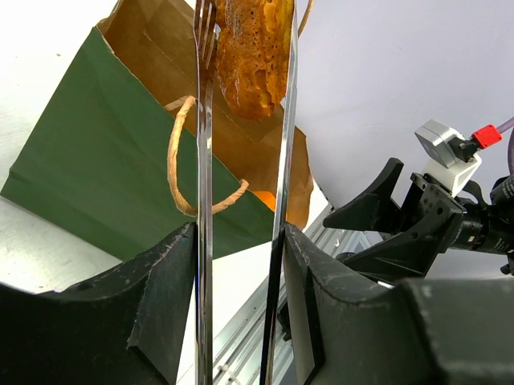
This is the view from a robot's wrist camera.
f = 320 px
The approach depth from the fingertips to the bread is about 1.9 in.
The approach-axis offset between the TCP and the dark green paper bag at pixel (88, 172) is 4.4 in.
With the gripper as reference, the dark green paper bag sits to the left.
The left-right offset of the bread with respect to the end effector is 0.2 in to the right.
